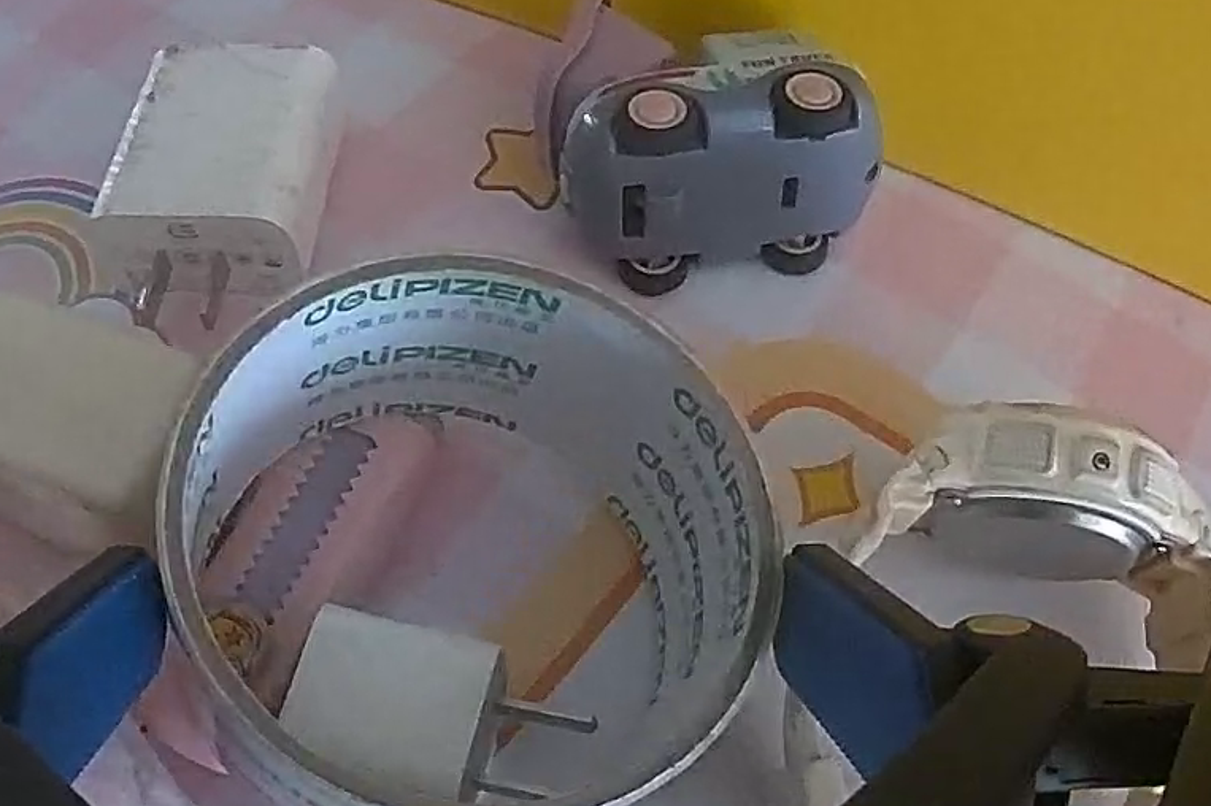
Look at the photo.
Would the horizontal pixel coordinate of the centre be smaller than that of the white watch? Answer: yes
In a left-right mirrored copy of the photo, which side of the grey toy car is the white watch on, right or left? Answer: left
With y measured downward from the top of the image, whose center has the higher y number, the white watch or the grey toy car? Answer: the white watch
